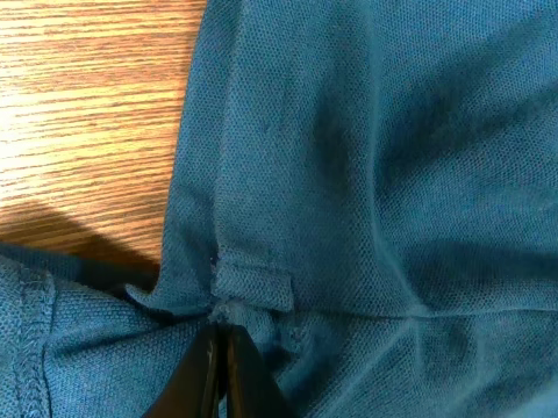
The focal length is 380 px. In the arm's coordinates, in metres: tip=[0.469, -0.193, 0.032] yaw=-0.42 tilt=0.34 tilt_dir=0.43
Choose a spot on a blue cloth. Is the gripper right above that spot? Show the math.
Blue cloth: pixel (381, 226)
Spot straight below the gripper: (207, 307)
Error right in the image ≈ 0.059 m
Error up in the image ≈ 0.022 m
Image right, in the arm's axes = (cos(yaw), sin(yaw)) = (cos(-0.42), sin(-0.42)) = (0.913, -0.408)
Image up, in the arm's axes = (-sin(yaw), cos(yaw)) = (0.408, 0.913)
Move = error right × image right + error up × image up = 0.059 × (0.913, -0.408) + 0.022 × (0.408, 0.913) = (0.063, -0.004) m
Goal = tip + move = (0.469, -0.193) + (0.063, -0.004) = (0.532, -0.197) m
Length of the move = √(0.063² + (-0.004)²) = 0.063 m
Lined up (within 0.02 m)? 0.063 ≥ 0.02, so no
